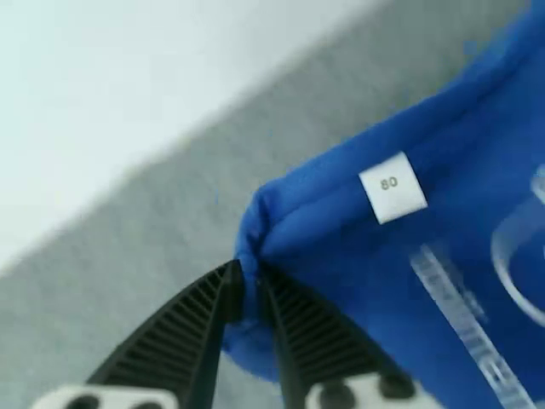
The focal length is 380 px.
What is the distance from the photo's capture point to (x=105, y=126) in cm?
35.5

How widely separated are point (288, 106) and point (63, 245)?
0.819ft

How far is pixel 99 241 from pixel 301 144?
0.670ft

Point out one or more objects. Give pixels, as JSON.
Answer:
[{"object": "small white size tag", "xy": [391, 188]}, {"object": "blue shirt", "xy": [409, 256]}]

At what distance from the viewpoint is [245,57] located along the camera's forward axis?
33.9cm

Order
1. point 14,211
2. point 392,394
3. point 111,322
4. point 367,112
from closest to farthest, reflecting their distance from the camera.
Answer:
point 392,394, point 367,112, point 111,322, point 14,211

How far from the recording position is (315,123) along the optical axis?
0.30m

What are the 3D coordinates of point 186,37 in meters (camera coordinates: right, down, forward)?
(-0.074, -0.146, 0.338)

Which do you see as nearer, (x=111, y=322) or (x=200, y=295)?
(x=200, y=295)

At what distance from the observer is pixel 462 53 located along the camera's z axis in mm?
274

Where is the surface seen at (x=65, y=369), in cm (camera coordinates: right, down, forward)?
(-17.2, 13.7, 32.2)

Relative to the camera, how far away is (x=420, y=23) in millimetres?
296

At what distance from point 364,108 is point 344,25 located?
87 mm

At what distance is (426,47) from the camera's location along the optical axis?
28.7cm

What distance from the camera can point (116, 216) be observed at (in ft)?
1.16

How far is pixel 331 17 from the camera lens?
33.2cm

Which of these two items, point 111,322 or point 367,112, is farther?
point 111,322

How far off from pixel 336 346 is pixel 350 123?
228mm
